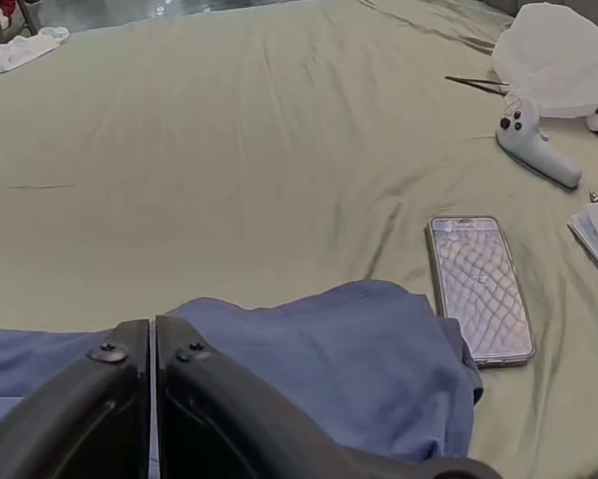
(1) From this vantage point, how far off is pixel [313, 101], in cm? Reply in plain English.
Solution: The camera is separated from pixel [313, 101] by 57.9 centimeters.
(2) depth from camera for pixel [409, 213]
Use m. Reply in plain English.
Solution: Pixel [409, 213] sits 0.415 meters from the camera.
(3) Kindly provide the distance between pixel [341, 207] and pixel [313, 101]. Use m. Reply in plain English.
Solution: A string stretched from pixel [341, 207] to pixel [313, 101] would measure 0.225 meters.
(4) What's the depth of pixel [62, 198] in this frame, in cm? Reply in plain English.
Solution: Looking through the camera, pixel [62, 198] is about 42.5 centimeters away.
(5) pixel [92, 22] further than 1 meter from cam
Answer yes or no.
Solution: Yes
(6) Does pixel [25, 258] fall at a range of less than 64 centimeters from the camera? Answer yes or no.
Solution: Yes
